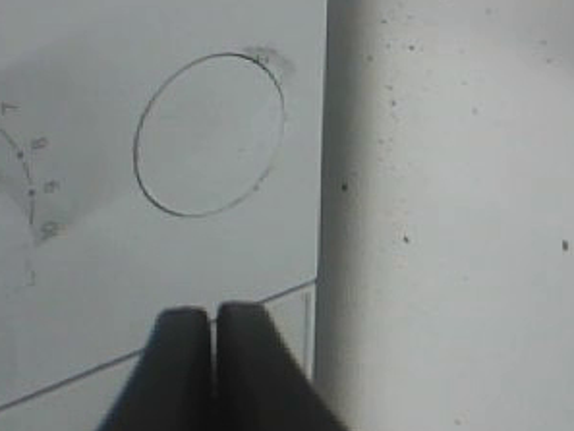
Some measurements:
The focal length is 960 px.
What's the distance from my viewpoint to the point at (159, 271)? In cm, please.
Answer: 19.6 cm
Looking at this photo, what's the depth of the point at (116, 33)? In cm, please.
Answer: 16.7 cm
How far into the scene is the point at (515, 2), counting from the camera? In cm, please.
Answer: 18.0 cm
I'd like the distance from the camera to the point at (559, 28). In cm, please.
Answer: 17.3 cm
